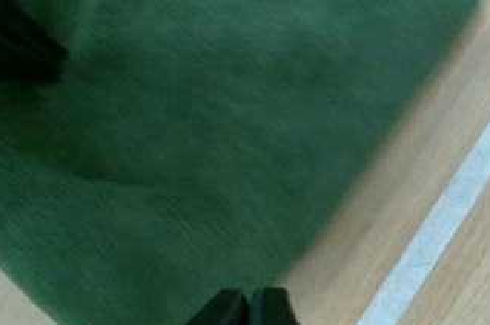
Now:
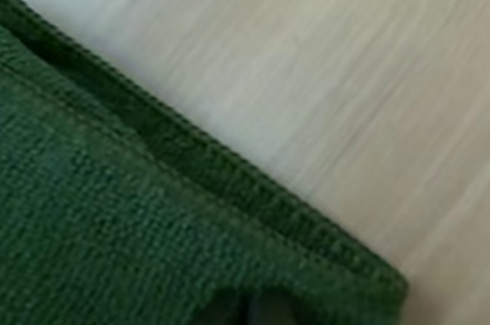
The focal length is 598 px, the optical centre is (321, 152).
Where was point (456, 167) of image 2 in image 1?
out of view
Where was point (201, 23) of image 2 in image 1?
out of view
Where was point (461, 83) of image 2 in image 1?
out of view
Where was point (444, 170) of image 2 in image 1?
out of view
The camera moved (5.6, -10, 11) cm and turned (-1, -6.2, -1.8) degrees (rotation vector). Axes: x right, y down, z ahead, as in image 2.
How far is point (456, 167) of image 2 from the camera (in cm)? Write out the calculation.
Match in image 1: out of view, so can't triangulate
Depth by eye ~ 13.6 cm
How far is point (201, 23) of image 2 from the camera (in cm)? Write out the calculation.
Match in image 1: out of view, so can't triangulate
Depth by eye ~ 15.8 cm
